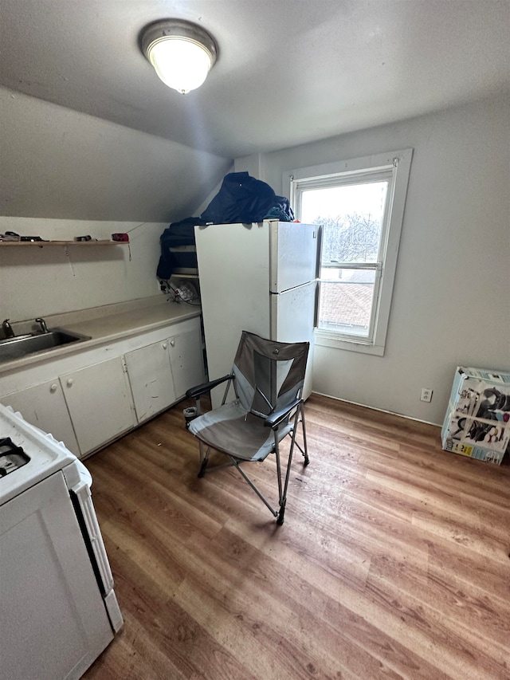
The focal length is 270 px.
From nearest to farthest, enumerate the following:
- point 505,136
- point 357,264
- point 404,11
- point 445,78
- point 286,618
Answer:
point 404,11 < point 286,618 < point 445,78 < point 505,136 < point 357,264

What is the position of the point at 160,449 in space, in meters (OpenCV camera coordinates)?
(-0.73, 0.85, 2.11)

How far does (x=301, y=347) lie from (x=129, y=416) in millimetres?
1478

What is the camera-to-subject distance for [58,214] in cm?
216

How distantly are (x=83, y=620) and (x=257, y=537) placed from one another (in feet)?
2.63

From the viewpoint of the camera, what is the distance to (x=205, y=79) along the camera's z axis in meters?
1.30

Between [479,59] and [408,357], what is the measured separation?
175cm

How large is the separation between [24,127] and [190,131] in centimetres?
95

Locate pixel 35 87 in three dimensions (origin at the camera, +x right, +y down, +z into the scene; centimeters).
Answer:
(-106, -122, 131)

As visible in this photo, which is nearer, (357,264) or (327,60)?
(327,60)

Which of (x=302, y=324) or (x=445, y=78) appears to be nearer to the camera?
(x=445, y=78)

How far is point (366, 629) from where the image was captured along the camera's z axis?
1.11 meters

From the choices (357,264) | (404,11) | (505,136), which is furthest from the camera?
(357,264)

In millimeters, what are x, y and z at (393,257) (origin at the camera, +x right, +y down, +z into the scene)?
(1062, -637, 2088)

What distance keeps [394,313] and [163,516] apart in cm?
217

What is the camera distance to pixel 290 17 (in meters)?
0.95

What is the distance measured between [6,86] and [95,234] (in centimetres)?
118

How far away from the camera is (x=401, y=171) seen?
192 cm

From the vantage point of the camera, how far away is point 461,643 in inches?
41.9

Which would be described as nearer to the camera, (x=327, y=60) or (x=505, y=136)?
(x=327, y=60)

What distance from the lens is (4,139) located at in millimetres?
1507

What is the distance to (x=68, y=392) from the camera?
178cm

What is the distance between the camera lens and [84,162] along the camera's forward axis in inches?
73.6
